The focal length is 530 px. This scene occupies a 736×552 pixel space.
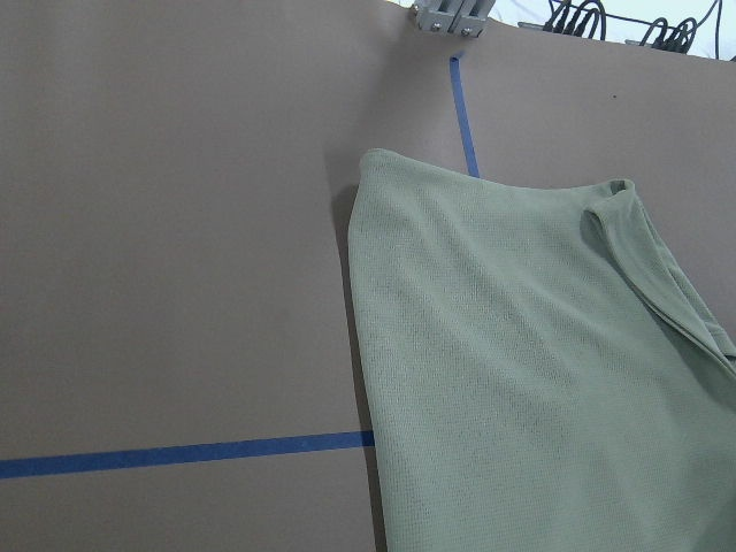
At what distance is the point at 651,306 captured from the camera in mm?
465

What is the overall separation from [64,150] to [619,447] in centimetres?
46.1

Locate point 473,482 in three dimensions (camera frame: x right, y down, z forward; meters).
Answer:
(0.071, 0.138, 0.364)

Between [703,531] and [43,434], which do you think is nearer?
[43,434]

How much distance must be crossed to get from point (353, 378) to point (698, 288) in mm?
347

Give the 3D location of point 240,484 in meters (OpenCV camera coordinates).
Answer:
(-0.078, 0.125, 0.326)

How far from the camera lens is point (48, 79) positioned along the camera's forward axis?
1.295ft

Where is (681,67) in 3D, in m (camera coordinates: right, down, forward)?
(0.364, -0.247, 0.621)

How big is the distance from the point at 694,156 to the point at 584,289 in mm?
239

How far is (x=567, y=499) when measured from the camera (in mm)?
378

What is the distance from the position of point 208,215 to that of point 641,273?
1.216 ft

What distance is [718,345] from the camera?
1.531ft

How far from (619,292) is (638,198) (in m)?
0.106

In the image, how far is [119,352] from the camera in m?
0.337

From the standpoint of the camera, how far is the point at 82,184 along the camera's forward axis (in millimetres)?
372

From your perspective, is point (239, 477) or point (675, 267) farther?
point (675, 267)

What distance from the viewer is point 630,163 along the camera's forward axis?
0.534 meters

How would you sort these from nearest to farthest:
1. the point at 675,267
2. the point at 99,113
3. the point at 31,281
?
1. the point at 31,281
2. the point at 99,113
3. the point at 675,267

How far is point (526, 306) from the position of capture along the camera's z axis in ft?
1.418

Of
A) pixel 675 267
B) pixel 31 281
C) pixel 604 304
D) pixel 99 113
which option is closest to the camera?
pixel 31 281

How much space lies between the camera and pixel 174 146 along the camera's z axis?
40.2 centimetres

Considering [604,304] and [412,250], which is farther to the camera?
[604,304]

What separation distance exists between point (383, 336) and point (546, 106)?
12.10 inches
